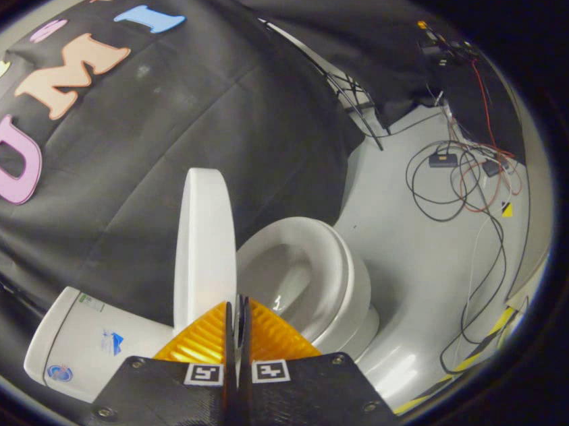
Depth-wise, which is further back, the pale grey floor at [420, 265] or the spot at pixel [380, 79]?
The spot at pixel [380, 79]
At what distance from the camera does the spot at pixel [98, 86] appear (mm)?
421 millimetres
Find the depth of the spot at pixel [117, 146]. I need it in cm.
51.9 centimetres
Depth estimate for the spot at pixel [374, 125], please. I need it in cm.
119.1 centimetres
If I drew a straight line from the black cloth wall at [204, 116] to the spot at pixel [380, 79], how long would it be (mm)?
853 millimetres
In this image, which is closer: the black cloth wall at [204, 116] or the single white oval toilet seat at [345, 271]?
The single white oval toilet seat
